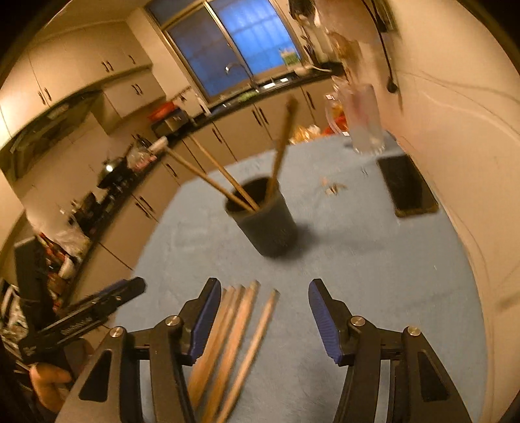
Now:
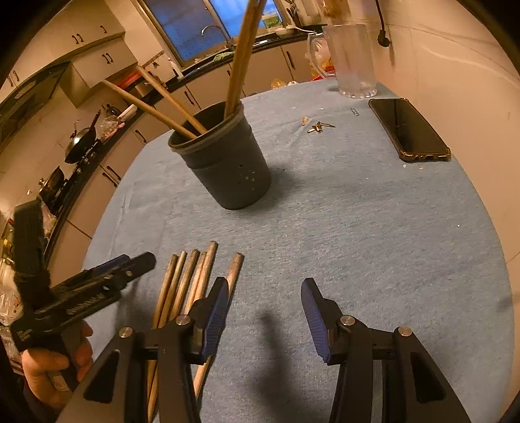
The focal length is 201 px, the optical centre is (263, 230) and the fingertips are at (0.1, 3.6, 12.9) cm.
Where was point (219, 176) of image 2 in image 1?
[259, 231]
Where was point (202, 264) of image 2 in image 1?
[247, 297]
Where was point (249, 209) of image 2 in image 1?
[282, 258]
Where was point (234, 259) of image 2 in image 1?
[271, 294]
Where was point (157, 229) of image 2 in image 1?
[205, 267]
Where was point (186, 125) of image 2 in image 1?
[237, 194]
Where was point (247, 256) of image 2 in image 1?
[281, 293]
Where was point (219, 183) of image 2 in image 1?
[259, 236]
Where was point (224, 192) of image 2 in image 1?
[262, 244]
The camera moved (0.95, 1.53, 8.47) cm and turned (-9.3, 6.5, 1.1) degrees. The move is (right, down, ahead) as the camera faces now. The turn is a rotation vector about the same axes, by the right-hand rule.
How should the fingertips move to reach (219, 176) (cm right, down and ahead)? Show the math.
Same point in image 1: (259, 231)
Lens distortion: too large to triangulate
Estimated depth ≈ 18.3 cm
Right of the camera ≈ -4.2 cm
Down from the camera ≈ -5.1 cm
From the fingertips = (right, down, depth) - fingertips = (-4.2, -5.1, 18.3) - (0.1, 3.6, 12.9) = (-4.3, -8.7, 5.4) cm
Would closing now pinch that exact spot? no
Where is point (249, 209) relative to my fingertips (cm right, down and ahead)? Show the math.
Same point in image 1: (282, 258)
Lens distortion: small
Corrected for the turn = (282, 258) rotated by (9.3, -6.5, -1.1) degrees = (259, 225)
Shift in y = 225 - 209 = 16 px
Pixels from centre = 225 - 230 = -5 px
Depth = (focal length × move down - pixels from centre × move ahead) / shift = (201 × 1.53 - (-5) × 8.47) / 16 = (307.53 - (-42.35)) / 16 = 349.88 / 16 = 21.9 cm
Right of the camera = (x - centre x) × depth / focal length = (249 - 263) × 21.9 / 201 = -1.5 cm
Down from the camera = (y - centre y) × depth / focal length = (209 - 230) × 21.9 / 201 = -2.3 cm
From the fingertips = (right, down, depth) - fingertips = (-1.5, -2.3, 21.9) - (0.1, 3.6, 12.9) = (-1.6, -5.9, 9.0) cm
Would closing now pinch that exact spot? no
